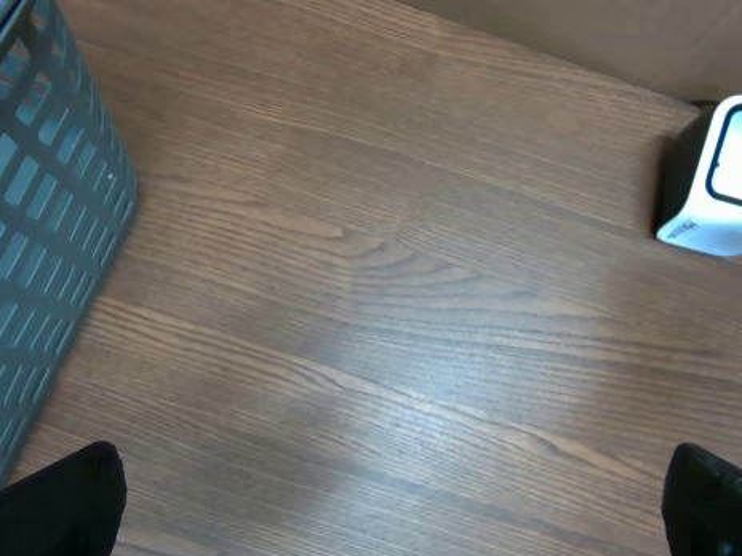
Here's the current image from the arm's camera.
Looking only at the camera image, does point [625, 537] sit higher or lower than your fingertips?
lower

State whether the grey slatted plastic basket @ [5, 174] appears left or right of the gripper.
left

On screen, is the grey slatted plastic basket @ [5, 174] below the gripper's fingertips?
no

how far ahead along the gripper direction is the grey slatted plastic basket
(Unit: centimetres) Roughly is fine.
18 cm

